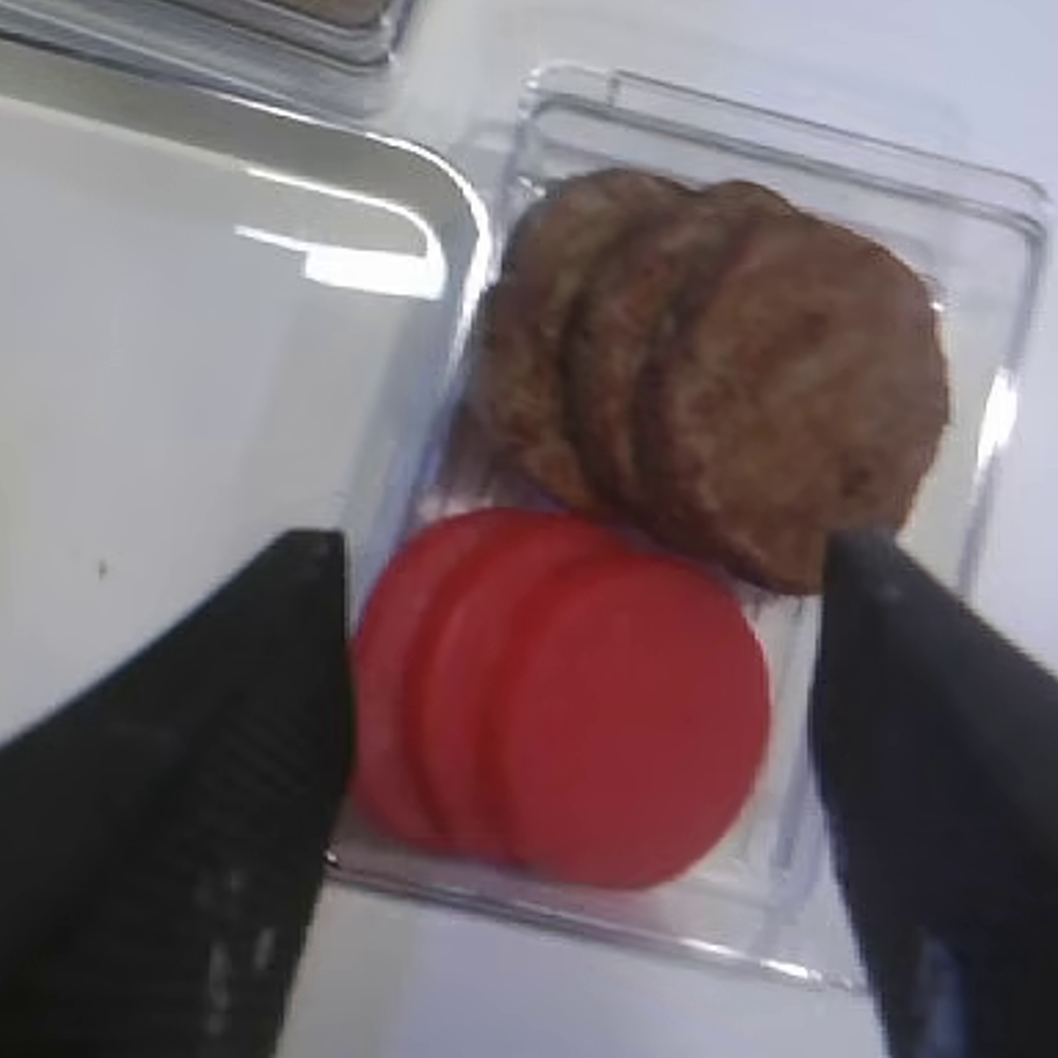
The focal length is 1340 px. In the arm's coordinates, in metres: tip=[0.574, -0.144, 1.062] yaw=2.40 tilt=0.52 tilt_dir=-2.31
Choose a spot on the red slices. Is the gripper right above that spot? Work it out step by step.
Red slices: at (571, 703)
Spot straight below the gripper: (581, 579)
Offset right in the picture ≈ -0.003 m
Offset up in the picture ≈ -0.028 m
Picture right, in the arm's axes = (cos(yaw), sin(yaw)) = (cos(2.40), sin(2.40)) = (-0.737, 0.675)
Picture up, in the arm's axes = (-sin(yaw), cos(yaw)) = (-0.675, -0.737)
Move = offset right × picture right + offset up × picture up = -0.003 × (-0.737, 0.675) + (-0.028) × (-0.675, -0.737) = (0.021, 0.019) m
Goal = tip + move = (0.574, -0.144) + (0.021, 0.019) = (0.595, -0.125) m
Length of the move = √(0.021² + 0.019²) = 0.028 m
Lined up (within 0.02 m)? 0.028 ≥ 0.02, so no
